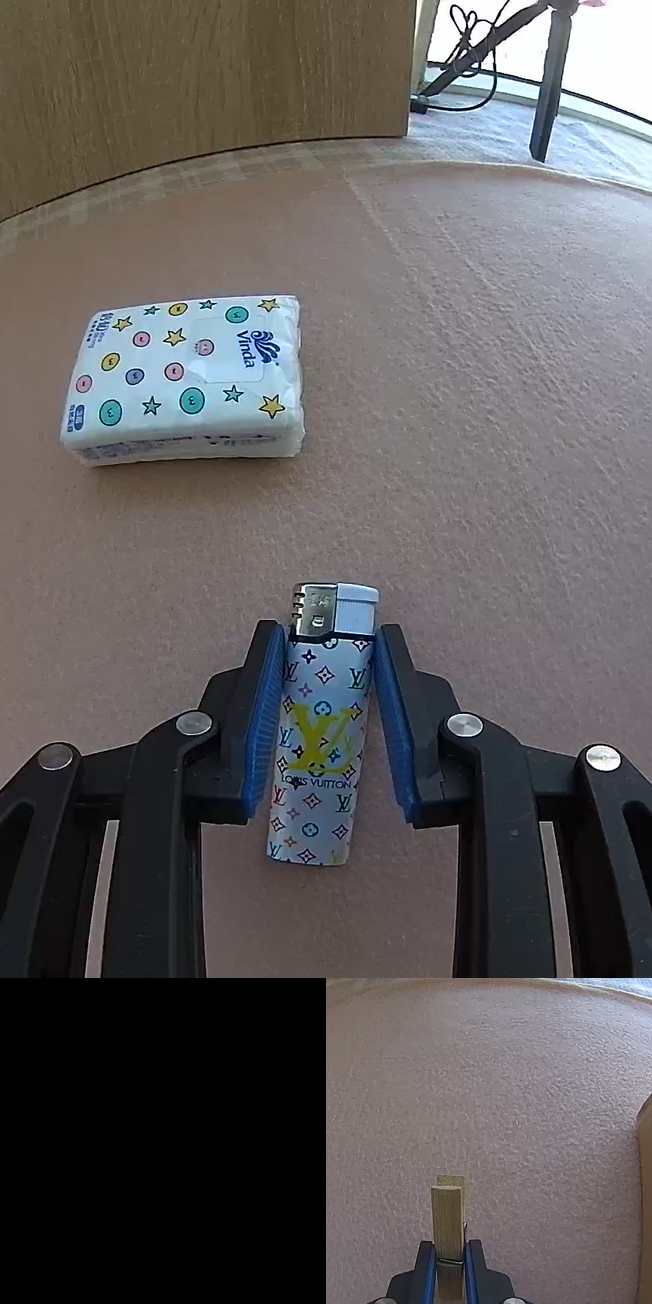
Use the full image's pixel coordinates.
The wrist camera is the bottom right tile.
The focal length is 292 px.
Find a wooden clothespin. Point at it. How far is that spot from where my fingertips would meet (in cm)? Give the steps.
Where the fingertips would meet: pixel (451, 1254), depth ≈ 12.9 cm
Wooden clothespin: pixel (447, 1215), depth ≈ 10.7 cm
Forward = object depth - fingertip depth = 10.7 - 12.9 = -2.2 cm
Right of the fingertips ≈ -0.2 cm
Down from the fingertips ≈ -2.1 cm
Distance = sqrt(forward^2 + right^2 + down^2) = sqrt((-2.2)^2 + (-0.2)^2 + (-2.1)^2) = 3.0 cm
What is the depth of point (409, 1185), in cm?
15.7
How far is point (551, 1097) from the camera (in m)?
0.165
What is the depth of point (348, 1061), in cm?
20.0
